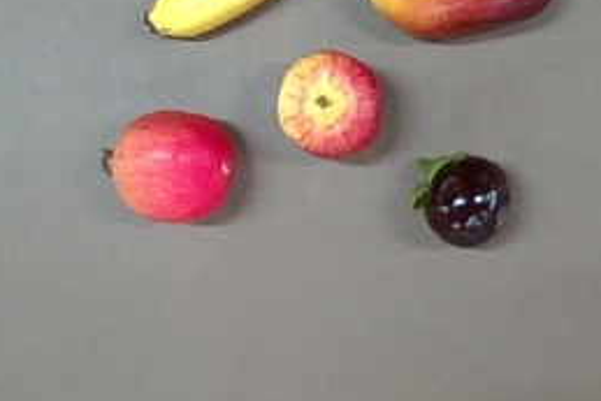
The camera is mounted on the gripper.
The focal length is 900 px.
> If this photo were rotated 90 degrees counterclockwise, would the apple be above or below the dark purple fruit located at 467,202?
below
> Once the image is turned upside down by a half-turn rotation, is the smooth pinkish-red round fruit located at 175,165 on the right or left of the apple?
right
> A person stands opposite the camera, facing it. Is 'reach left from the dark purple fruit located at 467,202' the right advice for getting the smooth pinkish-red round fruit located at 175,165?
no
